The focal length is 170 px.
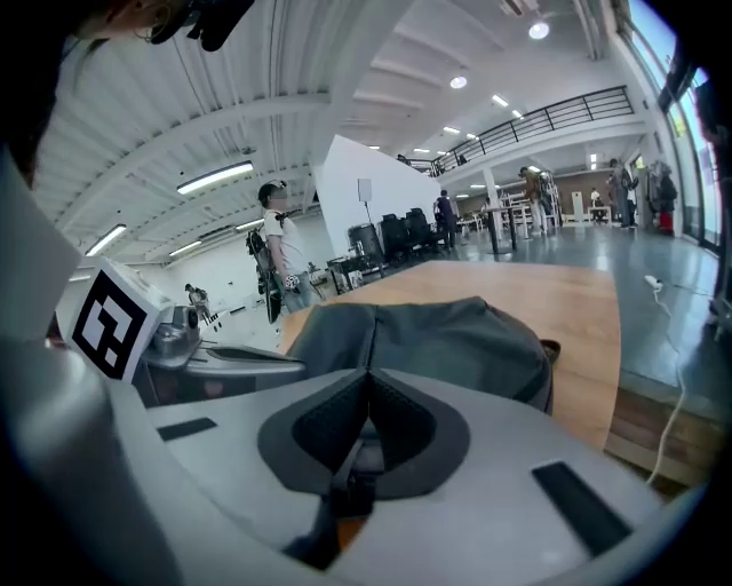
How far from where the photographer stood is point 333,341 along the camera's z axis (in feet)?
1.048

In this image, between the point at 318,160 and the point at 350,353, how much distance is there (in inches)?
143.18

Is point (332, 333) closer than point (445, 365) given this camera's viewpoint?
No

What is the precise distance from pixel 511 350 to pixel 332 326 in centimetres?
30.6

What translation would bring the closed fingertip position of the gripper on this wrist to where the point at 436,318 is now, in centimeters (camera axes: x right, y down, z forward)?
(15.3, 1.7, 25.3)

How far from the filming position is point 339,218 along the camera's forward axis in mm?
3483

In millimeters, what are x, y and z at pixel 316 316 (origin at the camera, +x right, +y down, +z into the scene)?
(-112, 63, 353)

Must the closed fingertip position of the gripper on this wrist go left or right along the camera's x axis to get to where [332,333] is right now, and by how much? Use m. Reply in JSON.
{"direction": "left", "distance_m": 0.065}

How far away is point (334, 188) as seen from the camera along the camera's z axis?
3320mm

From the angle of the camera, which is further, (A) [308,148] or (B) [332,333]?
(A) [308,148]

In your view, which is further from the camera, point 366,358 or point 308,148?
point 308,148

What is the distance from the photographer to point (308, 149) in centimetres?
256.8

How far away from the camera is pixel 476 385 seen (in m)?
0.183

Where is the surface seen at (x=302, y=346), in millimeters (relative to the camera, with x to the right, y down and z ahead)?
(-125, 112, 304)

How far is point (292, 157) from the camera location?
266.1cm

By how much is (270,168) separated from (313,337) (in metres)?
3.917

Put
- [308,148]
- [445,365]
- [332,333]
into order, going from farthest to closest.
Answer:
[308,148] > [332,333] > [445,365]

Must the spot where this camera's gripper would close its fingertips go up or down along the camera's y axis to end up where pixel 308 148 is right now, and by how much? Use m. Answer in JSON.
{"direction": "up", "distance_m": 2.561}

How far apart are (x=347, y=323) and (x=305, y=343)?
0.297 feet

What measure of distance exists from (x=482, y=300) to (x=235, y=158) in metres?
3.585

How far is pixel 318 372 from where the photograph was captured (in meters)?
0.276

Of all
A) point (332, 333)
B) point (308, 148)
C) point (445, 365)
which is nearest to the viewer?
point (445, 365)

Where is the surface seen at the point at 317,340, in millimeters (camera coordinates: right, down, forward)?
(-99, 103, 315)

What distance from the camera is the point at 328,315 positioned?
352 mm

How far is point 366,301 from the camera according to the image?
2.515ft

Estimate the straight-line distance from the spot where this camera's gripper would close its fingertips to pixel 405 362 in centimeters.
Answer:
20.2

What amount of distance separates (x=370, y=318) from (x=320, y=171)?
3.794 meters
